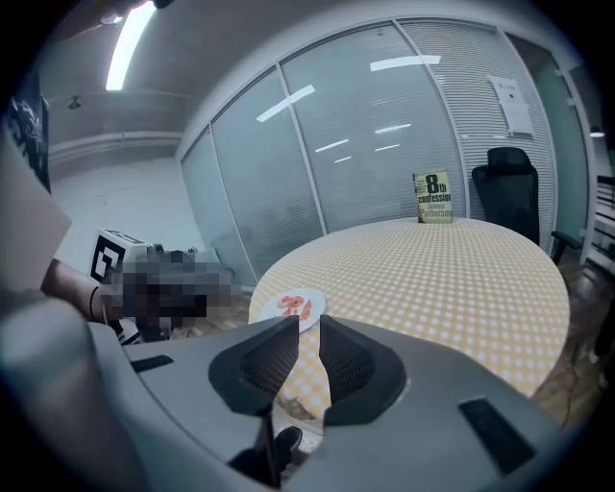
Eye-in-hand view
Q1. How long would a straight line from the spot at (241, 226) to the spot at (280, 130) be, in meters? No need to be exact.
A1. around 1.1 m

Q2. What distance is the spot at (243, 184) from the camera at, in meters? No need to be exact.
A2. around 1.4 m

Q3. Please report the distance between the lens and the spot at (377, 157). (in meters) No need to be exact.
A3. around 0.8 m

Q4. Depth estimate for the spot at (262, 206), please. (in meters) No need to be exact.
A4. around 1.4 m

